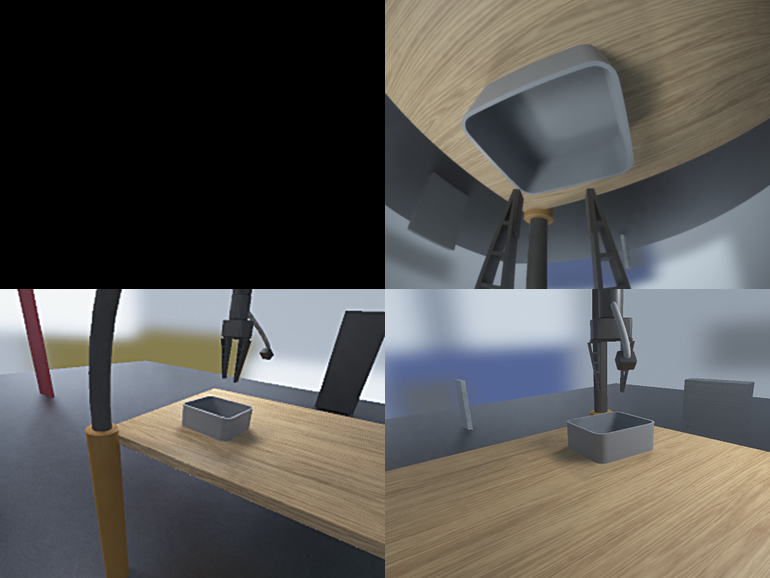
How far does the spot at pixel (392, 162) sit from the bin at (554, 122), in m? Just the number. 2.176
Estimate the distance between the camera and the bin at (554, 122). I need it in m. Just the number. 0.277
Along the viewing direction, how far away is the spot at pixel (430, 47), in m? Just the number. 0.167
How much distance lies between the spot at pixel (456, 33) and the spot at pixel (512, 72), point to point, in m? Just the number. 0.098
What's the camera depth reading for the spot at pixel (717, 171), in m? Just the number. 1.676
